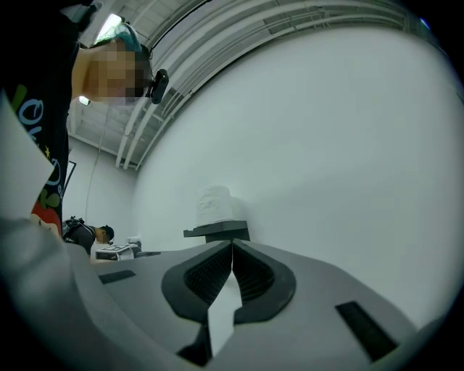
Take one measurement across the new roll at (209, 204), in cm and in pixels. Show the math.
Physical span ~ 9.5 cm
Opposite edges: (196, 207), (232, 201)
Span in pixels = sqrt((232 - 196)**2 + (207 - 201)**2) = 36 px
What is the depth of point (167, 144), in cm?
101.6
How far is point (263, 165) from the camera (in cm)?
32.1
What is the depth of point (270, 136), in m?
0.337
